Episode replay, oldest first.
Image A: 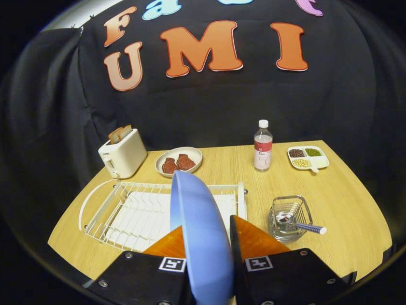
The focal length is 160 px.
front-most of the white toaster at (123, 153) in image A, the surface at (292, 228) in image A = surface at (292, 228) in image A
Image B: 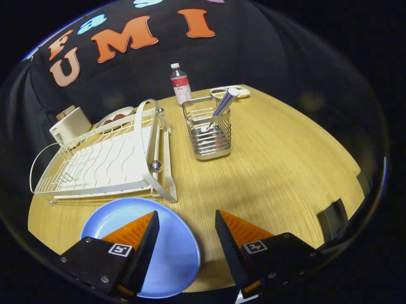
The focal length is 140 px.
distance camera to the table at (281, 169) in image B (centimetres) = 21
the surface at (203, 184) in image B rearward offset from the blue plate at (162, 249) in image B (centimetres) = 9
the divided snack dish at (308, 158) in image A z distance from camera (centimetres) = 49
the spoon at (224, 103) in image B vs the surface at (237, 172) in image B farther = surface at (237, 172) in image B
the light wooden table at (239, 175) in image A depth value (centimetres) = 52
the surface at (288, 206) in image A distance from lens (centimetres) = 29
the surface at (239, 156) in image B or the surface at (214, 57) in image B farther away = surface at (214, 57) in image B
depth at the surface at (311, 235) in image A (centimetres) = 25
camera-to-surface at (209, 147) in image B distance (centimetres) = 24
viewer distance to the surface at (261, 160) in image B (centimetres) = 24
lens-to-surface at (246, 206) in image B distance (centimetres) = 17
